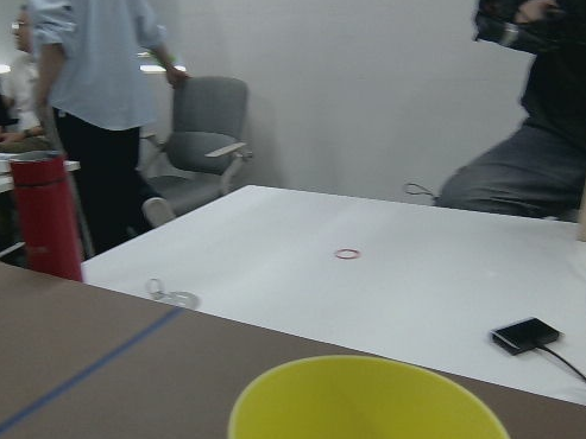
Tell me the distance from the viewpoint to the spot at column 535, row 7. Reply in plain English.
Close to 43.3 in.
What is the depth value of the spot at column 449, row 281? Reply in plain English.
Roughly 34.8 in from the viewpoint.
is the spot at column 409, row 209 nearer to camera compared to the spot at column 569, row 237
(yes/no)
No
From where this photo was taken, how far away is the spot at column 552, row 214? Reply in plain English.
52.2 in.
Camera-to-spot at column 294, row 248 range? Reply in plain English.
I'd estimate 41.9 in.
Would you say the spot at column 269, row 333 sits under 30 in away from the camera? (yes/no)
Yes
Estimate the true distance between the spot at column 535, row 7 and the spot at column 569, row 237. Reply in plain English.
18.4 in
